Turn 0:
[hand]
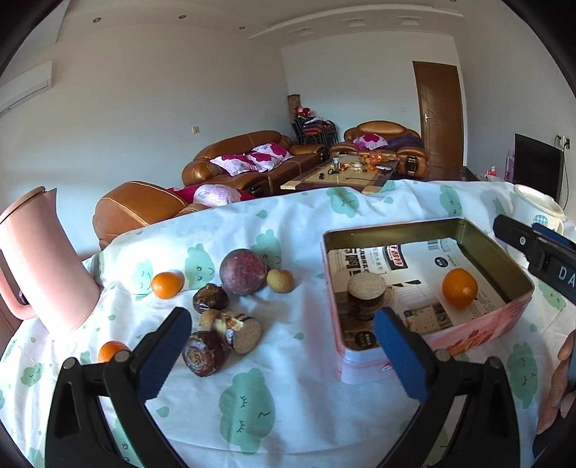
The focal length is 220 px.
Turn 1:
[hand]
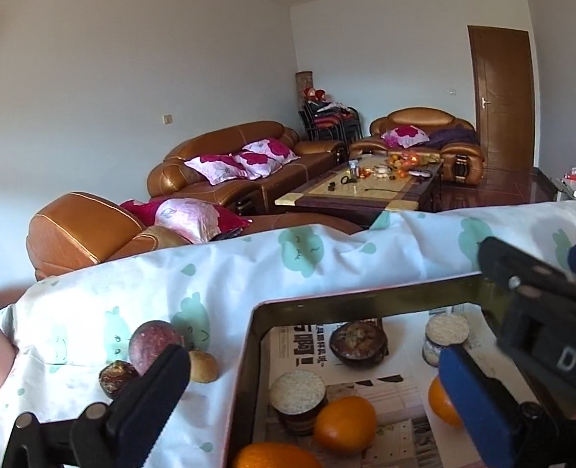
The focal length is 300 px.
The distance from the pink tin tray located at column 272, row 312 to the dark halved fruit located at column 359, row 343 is 0.071 metres.
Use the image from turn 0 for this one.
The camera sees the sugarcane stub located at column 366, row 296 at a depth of 0.169 metres.
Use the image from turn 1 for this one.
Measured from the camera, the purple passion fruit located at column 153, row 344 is 0.208 metres away.
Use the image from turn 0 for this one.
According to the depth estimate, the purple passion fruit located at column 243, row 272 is 0.221 metres from the camera.
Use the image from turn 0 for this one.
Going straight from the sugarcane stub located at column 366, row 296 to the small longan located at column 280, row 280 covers 0.091 metres.
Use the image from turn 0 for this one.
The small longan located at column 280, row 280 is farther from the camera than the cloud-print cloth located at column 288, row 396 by 0.090 metres.
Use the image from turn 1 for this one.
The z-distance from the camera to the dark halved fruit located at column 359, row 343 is 0.198 metres.
